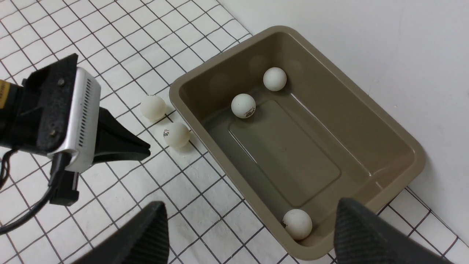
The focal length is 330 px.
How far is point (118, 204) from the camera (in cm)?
48.1
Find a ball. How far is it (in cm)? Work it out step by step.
Position in the image: (274, 75)
Endpoints: (274, 67), (274, 91)
Span in pixels = 91 − 67 = 24 px
Actual span ≈ 4.0 cm
Distance from the camera = focal length × actual span ÷ span in pixels = 330 × 4.0 ÷ 24 = 55.0 cm
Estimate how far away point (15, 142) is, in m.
0.278
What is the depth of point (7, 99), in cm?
27.0
